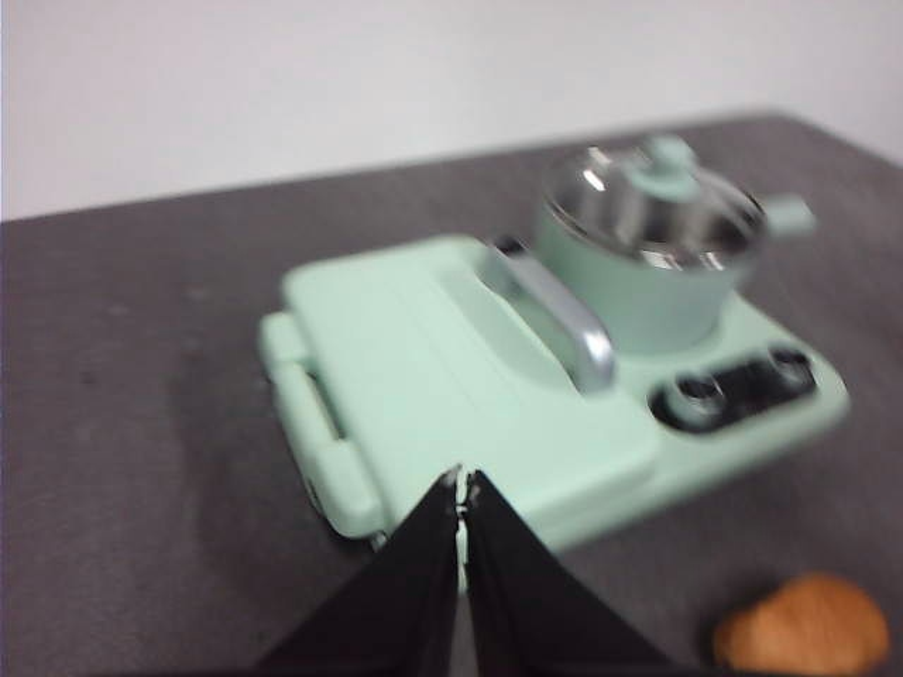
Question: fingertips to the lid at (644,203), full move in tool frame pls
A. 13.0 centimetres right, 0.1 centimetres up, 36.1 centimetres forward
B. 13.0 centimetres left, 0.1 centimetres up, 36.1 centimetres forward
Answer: A

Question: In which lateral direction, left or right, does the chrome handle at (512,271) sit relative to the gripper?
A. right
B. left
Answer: A

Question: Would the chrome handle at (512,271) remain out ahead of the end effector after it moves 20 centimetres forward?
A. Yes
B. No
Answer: A

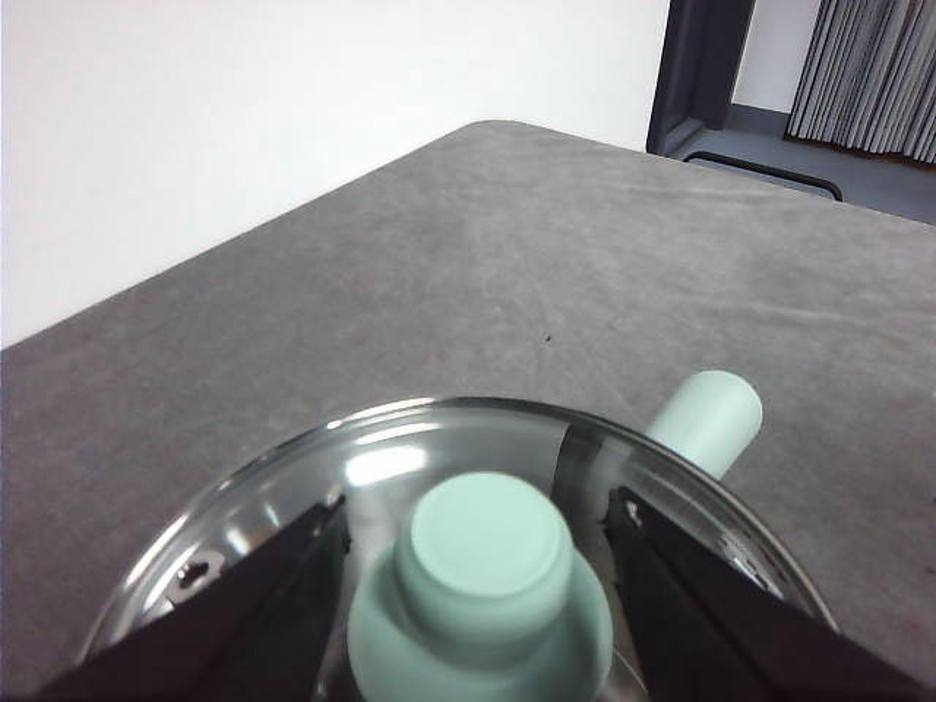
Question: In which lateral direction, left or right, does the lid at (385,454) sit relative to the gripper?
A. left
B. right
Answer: A

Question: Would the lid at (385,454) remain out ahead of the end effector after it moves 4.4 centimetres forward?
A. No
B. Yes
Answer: B

